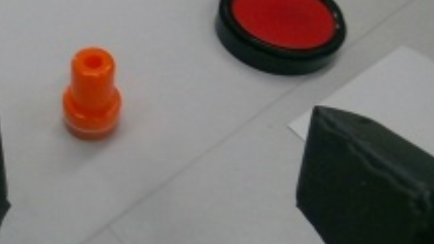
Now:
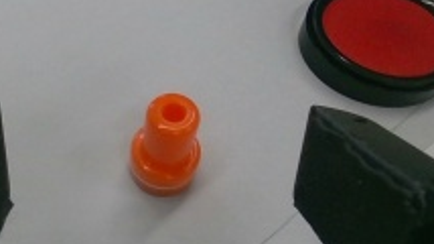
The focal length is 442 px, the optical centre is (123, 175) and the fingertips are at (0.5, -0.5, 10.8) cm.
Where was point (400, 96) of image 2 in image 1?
[294, 65]
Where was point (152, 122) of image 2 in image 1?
[76, 70]
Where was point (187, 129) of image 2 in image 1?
[104, 74]
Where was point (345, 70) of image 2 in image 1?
[251, 45]
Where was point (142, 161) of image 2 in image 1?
[72, 109]
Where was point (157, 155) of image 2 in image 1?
[82, 101]
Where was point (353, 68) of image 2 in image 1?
[258, 43]
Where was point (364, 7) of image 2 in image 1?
out of view
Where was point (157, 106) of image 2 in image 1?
[79, 58]
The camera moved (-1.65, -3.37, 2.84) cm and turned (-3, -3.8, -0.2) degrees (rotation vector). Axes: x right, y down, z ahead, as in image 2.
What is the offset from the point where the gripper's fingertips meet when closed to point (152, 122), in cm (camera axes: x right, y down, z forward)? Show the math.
In image 1: (76, 70)
Lens distortion: small
Corrected for the turn = (76, 70) rotated by (3, 3.8, 0.2) degrees = (105, 46)
Parallax in y = 46 - 122 = -76 px
Pixels from centre = 46 - 175 = -129 px
Depth = (focal length × move down - pixels from centre × move ahead) / parallax = (442 × (-3.37) - (-129) × 2.84) / (-76) = (-1489.54 - (-366.36)) / (-76) = -1123.18 / (-76) = 14.8 cm
Right of the camera = (x - centre x) × depth / focal length = (152 - 123) × 14.8 / 442 = 1.0 cm
Down from the camera = (y - centre y) × depth / focal length = (122 - 175) × 14.8 / 442 = -1.8 cm
From the fingertips = (right, down, depth) - fingertips = (1.0, -1.8, 14.8) - (0.5, -0.5, 10.8) = (0.5, -1.3, 4.0) cm
Between the fingers? no
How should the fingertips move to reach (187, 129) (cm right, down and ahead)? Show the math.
In image 1: (104, 74)
Lens distortion: small
Corrected for the turn = (104, 74) rotated by (3, 3.8, 0.2) degrees = (134, 49)
Parallax in y = 49 - 129 = -80 px
Pixels from centre = 49 - 175 = -126 px
Depth = (focal length × move down - pixels from centre × move ahead) / parallax = (442 × (-3.37) - (-126) × 2.84) / (-80) = (-1489.54 - (-357.84)) / (-80) = -1131.7 / (-80) = 14.1 cm
Right of the camera = (x - centre x) × depth / focal length = (187 - 123) × 14.1 / 442 = 2.0 cm
Down from the camera = (y - centre y) × depth / focal length = (129 - 175) × 14.1 / 442 = -1.5 cm
From the fingertips = (right, down, depth) - fingertips = (2.0, -1.5, 14.1) - (0.5, -0.5, 10.8) = (1.5, -1.0, 3.3) cm
Between the fingers? no
